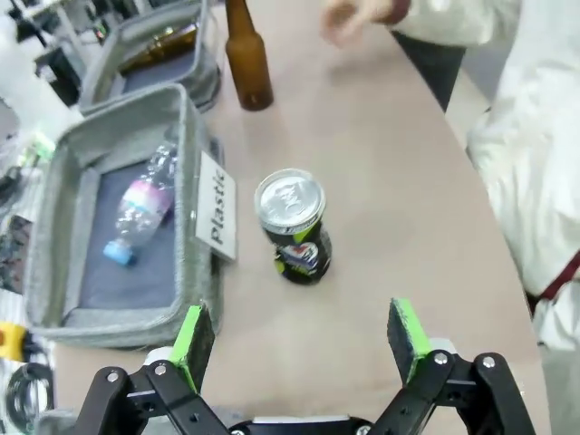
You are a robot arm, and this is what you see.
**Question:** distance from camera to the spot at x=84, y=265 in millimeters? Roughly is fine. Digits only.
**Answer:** 374

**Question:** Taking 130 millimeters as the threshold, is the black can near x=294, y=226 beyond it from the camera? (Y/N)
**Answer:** Y.

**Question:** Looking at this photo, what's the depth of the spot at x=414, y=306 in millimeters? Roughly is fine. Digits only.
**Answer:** 328

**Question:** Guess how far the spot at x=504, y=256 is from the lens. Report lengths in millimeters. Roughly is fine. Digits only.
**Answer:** 343

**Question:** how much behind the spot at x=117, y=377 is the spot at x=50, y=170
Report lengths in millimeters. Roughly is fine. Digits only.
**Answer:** 275

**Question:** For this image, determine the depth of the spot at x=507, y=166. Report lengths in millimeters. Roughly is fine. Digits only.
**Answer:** 366

